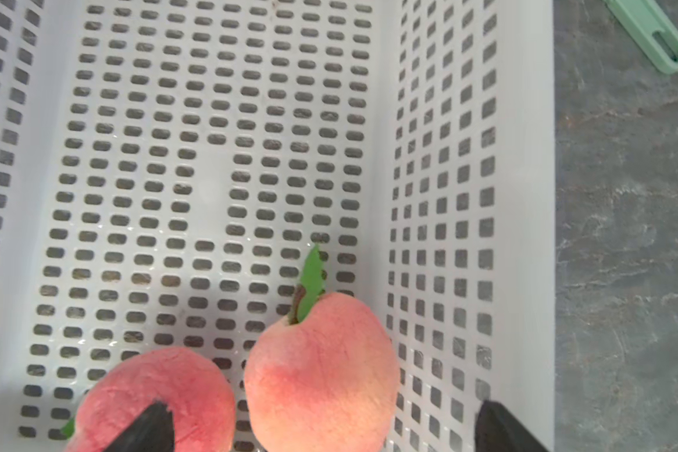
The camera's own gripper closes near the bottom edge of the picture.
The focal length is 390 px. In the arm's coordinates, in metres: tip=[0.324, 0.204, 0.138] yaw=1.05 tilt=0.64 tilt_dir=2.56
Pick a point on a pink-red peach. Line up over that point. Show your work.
Pink-red peach: pixel (321, 366)
Spot straight below the gripper: (317, 372)
Offset right in the image ≈ 0.002 m
Offset up in the image ≈ 0.002 m
Image right, in the arm's axes = (cos(yaw), sin(yaw)) = (cos(1.05), sin(1.05)) = (0.498, 0.867)
Image up, in the arm's axes = (-sin(yaw), cos(yaw)) = (-0.867, 0.498)
Move = offset right × image right + offset up × image up = 0.002 × (0.498, 0.867) + 0.002 × (-0.867, 0.498) = (-0.001, 0.003) m
New position = tip + move = (0.324, 0.204) + (-0.001, 0.003) = (0.323, 0.207) m
Length of the move = √((-0.001)² + 0.003²) = 0.003 m
Lined up before moving (within 0.02 m)? 0.003 < 0.02, so yes
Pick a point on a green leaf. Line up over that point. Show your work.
Green leaf: pixel (309, 289)
Spot straight below the gripper: (317, 372)
Offset right in the image ≈ -0.003 m
Offset up in the image ≈ 0.029 m
Image right, in the arm's axes = (cos(yaw), sin(yaw)) = (cos(1.05), sin(1.05)) = (0.498, 0.867)
Image up, in the arm's axes = (-sin(yaw), cos(yaw)) = (-0.867, 0.498)
Move = offset right × image right + offset up × image up = -0.003 × (0.498, 0.867) + 0.029 × (-0.867, 0.498) = (-0.027, 0.012) m
New position = tip + move = (0.324, 0.204) + (-0.027, 0.012) = (0.297, 0.216) m
Length of the move = √((-0.027)² + 0.012²) = 0.030 m
Lined up before moving (within 0.02 m)? 0.030 ≥ 0.02, so no
